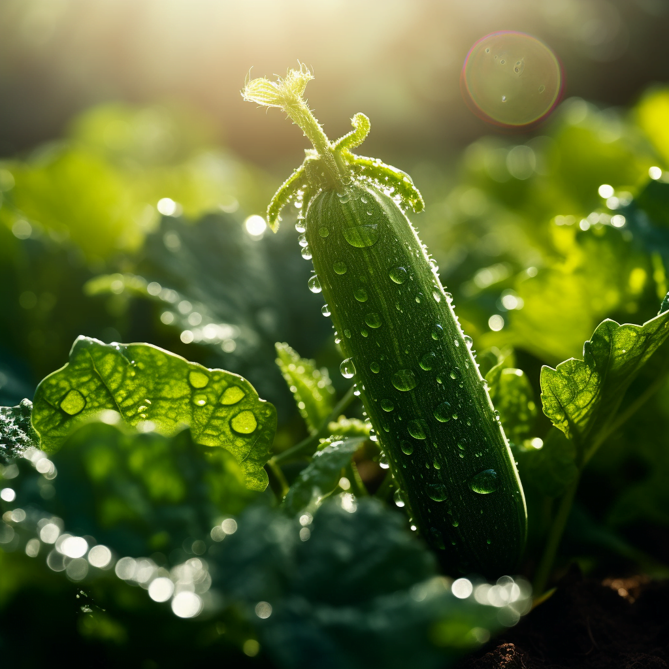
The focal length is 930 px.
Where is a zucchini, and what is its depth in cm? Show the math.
Location: (403, 343)
Edge pixels: (291, 71), (500, 573)
Apparent size = sqrt((500 - 291)^2 + (573 - 71)^2) = 544 px
Actual size: about 16.6 cm
Distance from the camera = focal length * actual size / apparent size = 930 * 16.6 / 544 = 28.4 cm
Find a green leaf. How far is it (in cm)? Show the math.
Location: (157, 400)
Edge pixels: (45, 379), (276, 424)
Apparent size = sqrt((276 - 45)^2 + (424 - 379)^2) = 235 px
Actual size: about 7.1 cm
Distance from the camera = focal length * actual size / apparent size = 930 * 7.1 / 235 = 28.1 cm
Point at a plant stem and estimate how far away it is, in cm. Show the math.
Location: (554, 538)
Edge pixels: (536, 596), (579, 472)
Apparent size = sqrt((579 - 536)^2 + (596 - 472)^2) = 131 px
Actual size: about 4.5 cm
Distance from the camera = focal length * actual size / apparent size = 930 * 4.5 / 131 = 31.9 cm
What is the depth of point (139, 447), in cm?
23.4
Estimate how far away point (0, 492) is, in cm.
23.7
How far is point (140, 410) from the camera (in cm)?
28.4
